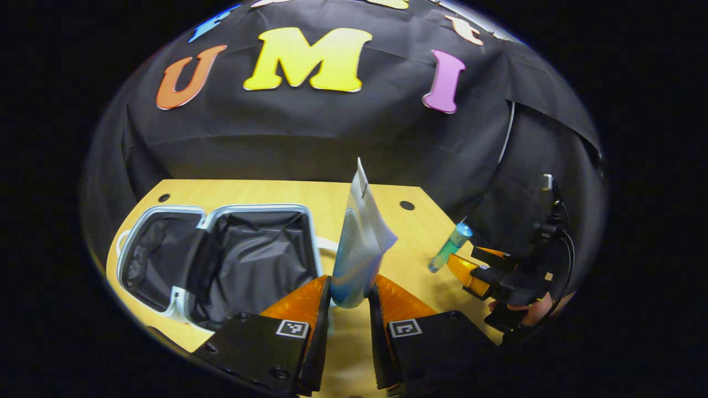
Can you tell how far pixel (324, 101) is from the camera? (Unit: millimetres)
417 millimetres
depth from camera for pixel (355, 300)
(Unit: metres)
0.108 metres
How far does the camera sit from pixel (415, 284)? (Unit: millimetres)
304 millimetres
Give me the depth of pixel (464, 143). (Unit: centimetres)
57.8 centimetres
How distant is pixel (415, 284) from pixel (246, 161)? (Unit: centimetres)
60.2 centimetres
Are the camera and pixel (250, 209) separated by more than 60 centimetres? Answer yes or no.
no
